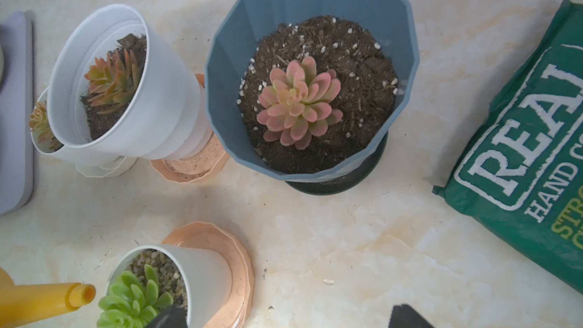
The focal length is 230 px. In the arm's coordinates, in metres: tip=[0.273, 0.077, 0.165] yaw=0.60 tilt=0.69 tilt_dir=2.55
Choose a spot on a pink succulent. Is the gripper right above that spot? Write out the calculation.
Pink succulent: pixel (299, 114)
Going straight down, the gripper lands at: (334, 254)
Offset right in the image ≈ -0.008 m
Offset up in the image ≈ 0.098 m
Image right, in the arm's axes = (cos(yaw), sin(yaw)) = (cos(0.60), sin(0.60)) = (0.825, 0.565)
Image up, in the arm's axes = (-sin(yaw), cos(yaw)) = (-0.565, 0.825)
Move = offset right × image right + offset up × image up = -0.008 × (0.825, 0.565) + 0.098 × (-0.565, 0.825) = (-0.062, 0.076) m
Goal = tip + move = (0.273, 0.077) + (-0.062, 0.076) = (0.211, 0.153) m
Distance to move = √((-0.062)² + 0.076²) = 0.098 m
Lined up (within 0.02 m)? 0.098 ≥ 0.02, so no
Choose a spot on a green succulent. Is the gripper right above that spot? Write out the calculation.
Green succulent: pixel (133, 303)
Going straight down, the gripper lands at: (334, 254)
Offset right in the image ≈ -0.138 m
Offset up in the image ≈ -0.026 m
Image right, in the arm's axes = (cos(yaw), sin(yaw)) = (cos(0.60), sin(0.60)) = (0.825, 0.565)
Image up, in the arm's axes = (-sin(yaw), cos(yaw)) = (-0.565, 0.825)
Move = offset right × image right + offset up × image up = -0.138 × (0.825, 0.565) + (-0.026) × (-0.565, 0.825) = (-0.099, -0.099) m
Goal = tip + move = (0.273, 0.077) + (-0.099, -0.099) = (0.174, -0.022) m
Distance to move = √((-0.099)² + (-0.099)²) = 0.140 m
Lined up (within 0.02 m)? 0.140 ≥ 0.02, so no
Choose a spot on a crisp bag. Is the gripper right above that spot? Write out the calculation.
Crisp bag: pixel (537, 179)
Going straight down, the gripper lands at: (334, 254)
Offset right in the image ≈ 0.159 m
Offset up in the image ≈ 0.063 m
Image right, in the arm's axes = (cos(yaw), sin(yaw)) = (cos(0.60), sin(0.60)) = (0.825, 0.565)
Image up, in the arm's axes = (-sin(yaw), cos(yaw)) = (-0.565, 0.825)
Move = offset right × image right + offset up × image up = 0.159 × (0.825, 0.565) + 0.063 × (-0.565, 0.825) = (0.096, 0.142) m
Goal = tip + move = (0.273, 0.077) + (0.096, 0.142) = (0.369, 0.219) m
Distance to move = √(0.096² + 0.142²) = 0.171 m
Lined up (within 0.02 m)? 0.171 ≥ 0.02, so no
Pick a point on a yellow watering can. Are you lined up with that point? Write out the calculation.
Yellow watering can: pixel (28, 303)
Going straight down, the gripper lands at: (334, 254)
Offset right in the image ≈ -0.196 m
Offset up in the image ≈ -0.022 m
Image right, in the arm's axes = (cos(yaw), sin(yaw)) = (cos(0.60), sin(0.60)) = (0.825, 0.565)
Image up, in the arm's axes = (-sin(yaw), cos(yaw)) = (-0.565, 0.825)
Move = offset right × image right + offset up × image up = -0.196 × (0.825, 0.565) + (-0.022) × (-0.565, 0.825) = (-0.149, -0.129) m
Goal = tip + move = (0.273, 0.077) + (-0.149, -0.129) = (0.124, -0.052) m
Distance to move = √((-0.149)² + (-0.129)²) = 0.197 m
Lined up (within 0.02 m)? 0.197 ≥ 0.02, so no
